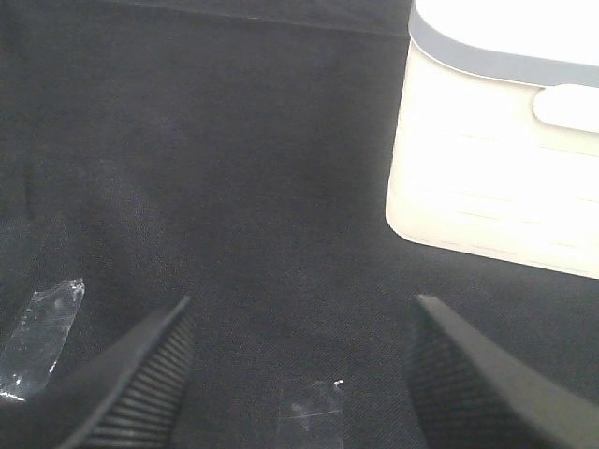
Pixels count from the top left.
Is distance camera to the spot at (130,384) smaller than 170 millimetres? yes
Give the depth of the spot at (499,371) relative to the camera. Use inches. 3.2 inches
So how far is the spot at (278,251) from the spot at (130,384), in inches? 13.3 inches
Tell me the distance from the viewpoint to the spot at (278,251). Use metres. 0.416 metres
